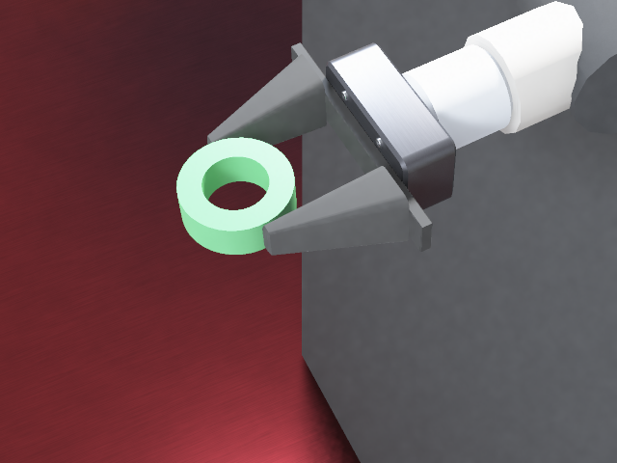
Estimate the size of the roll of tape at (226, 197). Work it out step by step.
Real span ≈ 5.4 cm
Opposite edges: (180, 205), (294, 186)
Apparent span = sqrt((294 - 180)^2 + (205 - 186)^2) = 116 px
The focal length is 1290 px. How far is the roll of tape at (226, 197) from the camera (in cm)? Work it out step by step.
Depth = focal length * real span / apparent span = 1290 * 5.4 / 116 = 60.1 cm
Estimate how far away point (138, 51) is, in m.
2.185
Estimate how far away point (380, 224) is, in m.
0.595
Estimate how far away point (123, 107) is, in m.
2.111
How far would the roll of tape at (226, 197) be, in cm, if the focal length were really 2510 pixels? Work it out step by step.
Depth = focal length * real span / apparent span = 2510 * 5.4 / 116 = 116.8 cm
